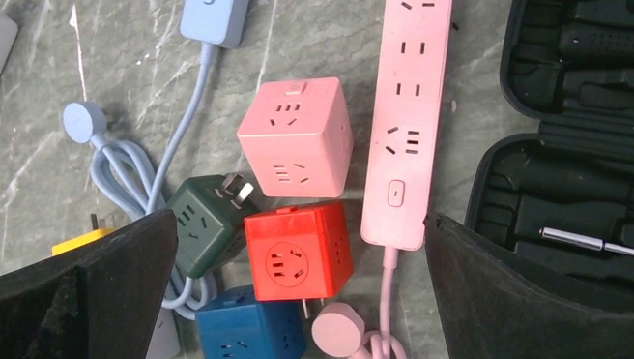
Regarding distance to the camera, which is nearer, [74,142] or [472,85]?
[472,85]

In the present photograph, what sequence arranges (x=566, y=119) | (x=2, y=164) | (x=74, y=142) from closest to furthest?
(x=566, y=119), (x=74, y=142), (x=2, y=164)

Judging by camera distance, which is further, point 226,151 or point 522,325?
point 226,151

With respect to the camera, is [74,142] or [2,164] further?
[2,164]

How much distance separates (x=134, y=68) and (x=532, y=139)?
1.106 feet

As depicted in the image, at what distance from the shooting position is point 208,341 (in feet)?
1.013

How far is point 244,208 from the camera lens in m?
0.329

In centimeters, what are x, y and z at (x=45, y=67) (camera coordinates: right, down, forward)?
(-27.6, -11.4, 41.8)

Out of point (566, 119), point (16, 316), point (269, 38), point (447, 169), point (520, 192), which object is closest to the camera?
point (16, 316)

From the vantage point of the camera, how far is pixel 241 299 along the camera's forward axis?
316mm

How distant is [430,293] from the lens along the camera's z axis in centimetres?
31.6

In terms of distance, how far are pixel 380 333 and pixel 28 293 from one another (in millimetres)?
279

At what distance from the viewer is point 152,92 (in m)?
0.380

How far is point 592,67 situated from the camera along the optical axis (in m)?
0.258

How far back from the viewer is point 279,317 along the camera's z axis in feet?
1.036

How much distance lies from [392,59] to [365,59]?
0.038 metres

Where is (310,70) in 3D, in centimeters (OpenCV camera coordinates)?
(-0.5, -8.7, 33.1)

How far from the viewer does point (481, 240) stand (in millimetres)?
111

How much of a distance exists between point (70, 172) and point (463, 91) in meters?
0.376

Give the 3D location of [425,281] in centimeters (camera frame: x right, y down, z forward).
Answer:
(8.1, 7.6, 31.7)

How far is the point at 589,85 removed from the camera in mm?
255

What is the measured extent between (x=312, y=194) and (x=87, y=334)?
8.00 inches

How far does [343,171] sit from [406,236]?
62 mm
